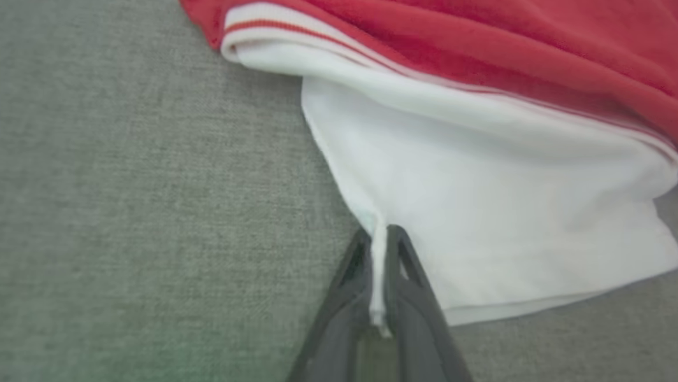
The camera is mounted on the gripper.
Q: What is the distance between the camera and the spot at (84,357), in centimetres?
A: 7.5
Q: What is the distance between the camera and the spot at (161,15), in centimetres?
A: 12.8
Q: What is the distance between the camera and the spot at (644,94), in centimetres?
A: 11.3
Q: What is the distance between the camera and the spot at (519,73), in centimetres?
A: 12.2
Q: What is the distance between the camera and the spot at (198,313), in centimetres?
A: 8.2
Q: What is the distance between the camera and the spot at (94,193), in centimetres?
A: 9.3
